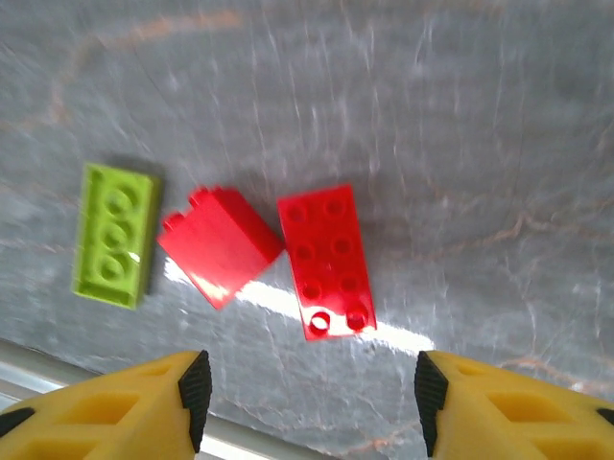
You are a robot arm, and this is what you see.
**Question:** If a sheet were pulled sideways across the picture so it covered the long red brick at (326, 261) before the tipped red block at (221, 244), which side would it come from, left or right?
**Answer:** Right.

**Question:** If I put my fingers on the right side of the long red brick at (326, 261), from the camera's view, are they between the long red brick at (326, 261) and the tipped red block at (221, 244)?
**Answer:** No.

